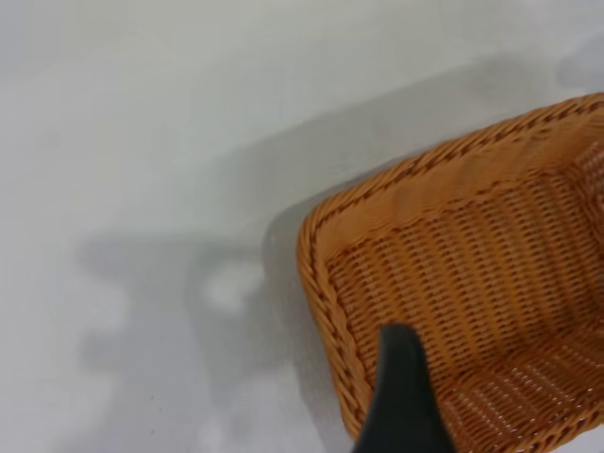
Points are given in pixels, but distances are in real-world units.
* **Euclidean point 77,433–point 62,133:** 192 mm.
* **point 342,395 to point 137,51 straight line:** 270 mm.
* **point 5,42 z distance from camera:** 386 mm.
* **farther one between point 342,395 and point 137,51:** Point 137,51.
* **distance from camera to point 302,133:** 424 mm.
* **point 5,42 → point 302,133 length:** 207 mm.
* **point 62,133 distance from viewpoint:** 385 mm.
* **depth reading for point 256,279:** 399 mm.
